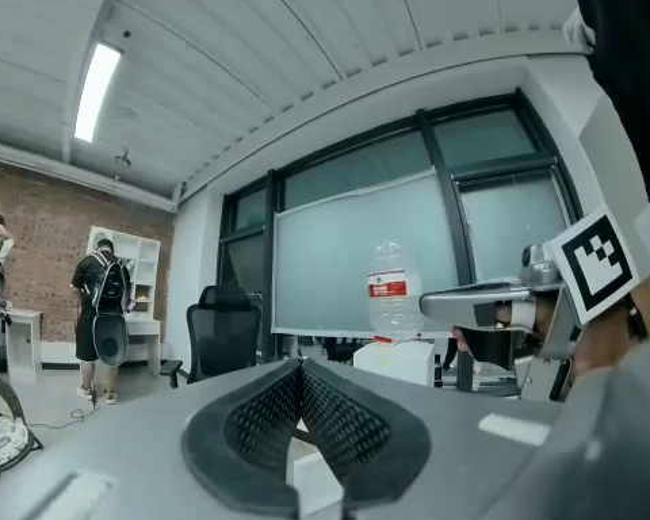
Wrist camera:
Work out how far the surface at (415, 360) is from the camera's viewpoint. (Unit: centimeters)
Around 67.4 cm.

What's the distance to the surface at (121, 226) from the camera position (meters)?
Around 2.012 m.

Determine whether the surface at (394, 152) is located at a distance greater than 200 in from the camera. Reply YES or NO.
NO.

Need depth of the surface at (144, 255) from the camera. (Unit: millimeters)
Around 2167 mm.

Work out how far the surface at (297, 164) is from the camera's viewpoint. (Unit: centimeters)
Around 207.4 cm.

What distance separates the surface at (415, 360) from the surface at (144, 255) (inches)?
Around 125.6 in.

